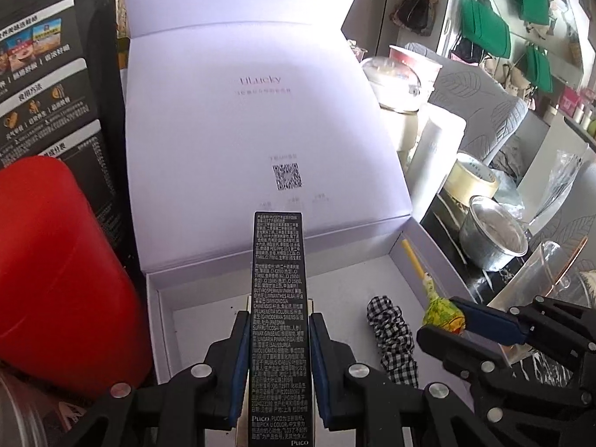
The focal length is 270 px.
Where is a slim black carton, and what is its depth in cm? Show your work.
Pixel: (280, 326)
Opposite edges: (251, 332), (308, 332)
Apparent span = 308 − 251 = 57 px
Physical span ≈ 2.4 cm
Distance from the camera = focal length × physical span ÷ apparent span = 270 × 2.4 ÷ 57 = 11.4 cm
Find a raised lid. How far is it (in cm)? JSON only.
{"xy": [261, 129], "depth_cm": 18.6}
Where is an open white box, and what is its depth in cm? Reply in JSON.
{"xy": [191, 317], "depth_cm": 20.1}
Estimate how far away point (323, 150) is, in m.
0.196
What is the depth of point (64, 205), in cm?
8.3
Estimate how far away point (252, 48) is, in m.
0.191
